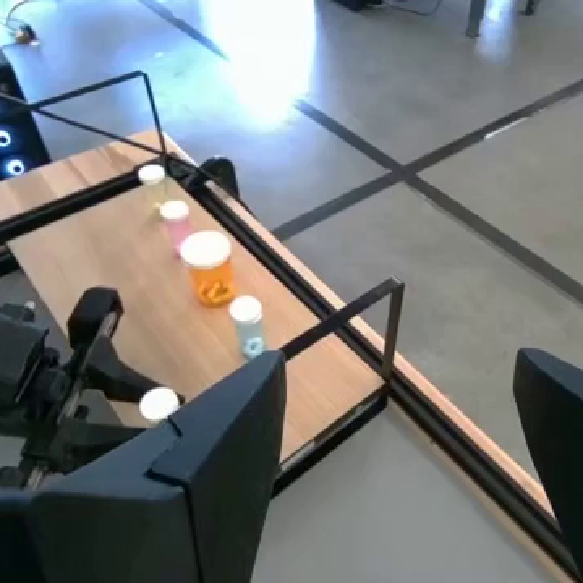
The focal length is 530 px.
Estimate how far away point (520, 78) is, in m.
2.776
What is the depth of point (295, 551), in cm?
41.7
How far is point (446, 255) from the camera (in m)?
1.855
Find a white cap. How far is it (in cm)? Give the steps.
Location: (206, 248)
Opposite edges: (180, 249), (230, 249)
Span in pixels = 230 - 180 = 50 px
Physical span ≈ 4.6 cm
Depth = focal length · physical span / span in pixels = 530 · 4.6 / 50 = 48.8 cm
